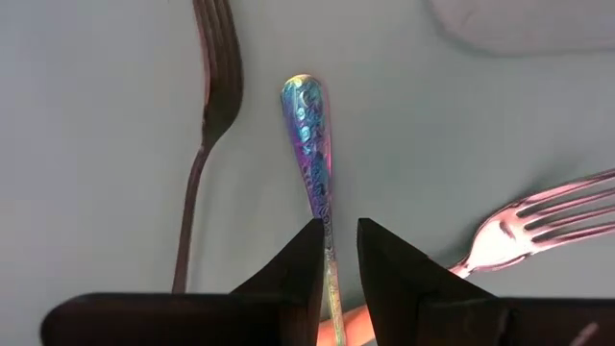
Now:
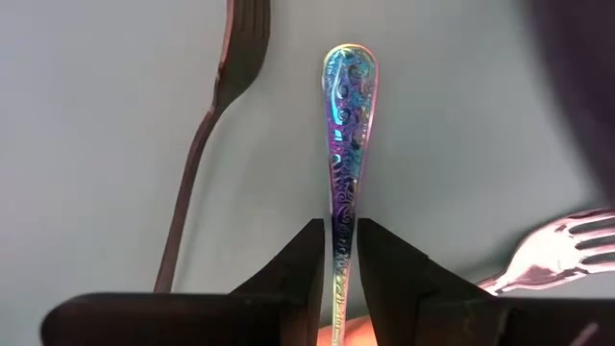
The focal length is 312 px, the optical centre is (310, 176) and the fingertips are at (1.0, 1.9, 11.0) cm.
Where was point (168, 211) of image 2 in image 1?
[175, 232]
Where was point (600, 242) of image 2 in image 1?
[546, 221]
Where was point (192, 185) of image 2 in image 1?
[193, 210]
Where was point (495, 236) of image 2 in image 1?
[454, 225]
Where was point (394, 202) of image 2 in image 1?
[365, 203]
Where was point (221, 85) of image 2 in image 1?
[207, 127]
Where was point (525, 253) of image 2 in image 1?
[483, 238]
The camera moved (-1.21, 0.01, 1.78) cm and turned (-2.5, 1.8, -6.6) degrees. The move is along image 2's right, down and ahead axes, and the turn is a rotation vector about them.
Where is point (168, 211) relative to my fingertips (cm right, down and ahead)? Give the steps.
In image 1: (175, 232)
Lens distortion: small
With the camera's turn undone = (175, 232) rotated by (2.5, -1.8, 6.6) degrees = (159, 202)
Disparity in x = 159 − 168 = -9 px, too small to triangulate
Depth ≈ 11.8 cm
Right of the camera = (x − centre x) × depth / focal length = (168 − 310) × 11.8 / 312 = -5.4 cm
Down from the camera = (y − centre y) × depth / focal length = (211 − 176) × 11.8 / 312 = 1.3 cm
From the fingertips = (right, down, depth) − fingertips = (-5.4, 1.3, 11.8) − (1.0, 1.9, 11.0) = (-6.4, -0.6, 0.8) cm
If I closed now, would that point be between the fingertips? no
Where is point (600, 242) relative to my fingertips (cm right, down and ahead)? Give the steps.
In image 1: (546, 221)
Lens distortion: small
With the camera's turn undone = (546, 221) rotated by (2.5, -1.8, 6.6) degrees = (524, 232)
Disparity in x = 524 − 600 = -76 px
Pixels from centre = 524 − 310 = 214 px
Depth = (focal length × move right − pixels from centre × move ahead) / disparity = (312 × (-1.21) − 214 × 1.78) / (-76) = (-377.52 − 380.92) / (-76) = -758.44 / (-76) = 10.0 cm
Right of the camera = (x − centre x) × depth / focal length = (600 − 310) × 10.0 / 312 = 9.3 cm
Down from the camera = (y − centre y) × depth / focal length = (242 − 176) × 10.0 / 312 = 2.1 cm
From the fingertips = (right, down, depth) − fingertips = (9.3, 2.1, 10.0) − (1.0, 1.9, 11.0) = (8.3, 0.2, -1.0) cm
If I closed now, would that point be between the fingertips? no
